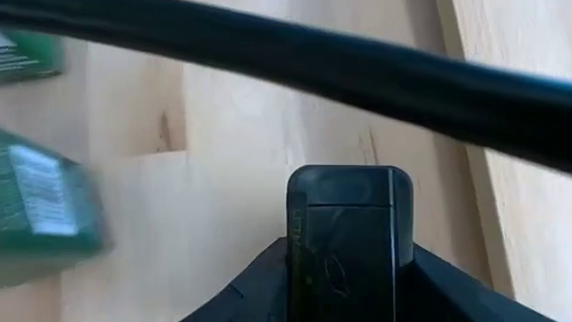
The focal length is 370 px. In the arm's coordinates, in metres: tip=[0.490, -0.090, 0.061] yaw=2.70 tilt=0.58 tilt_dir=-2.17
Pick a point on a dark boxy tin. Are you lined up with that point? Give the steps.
Dark boxy tin: at (348, 252)
Spot straight below the gripper: (347, 253)
Error right in the image ≈ -0.004 m
Error up in the image ≈ -0.001 m
Image right, in the arm's axes = (cos(yaw), sin(yaw)) = (cos(2.70), sin(2.70)) = (-0.904, 0.427)
Image up, in the arm's axes = (-sin(yaw), cos(yaw)) = (-0.427, -0.904)
Move = error right × image right + error up × image up = -0.004 × (-0.904, 0.427) + (-0.001) × (-0.427, -0.904) = (0.004, -0.001) m
Goal = tip + move = (0.490, -0.090) + (0.004, -0.001) = (0.494, -0.091) m
Distance to move = √(0.004² + (-0.001)²) = 0.004 m
Lined up (within 0.02 m)? 0.004 < 0.02, so yes
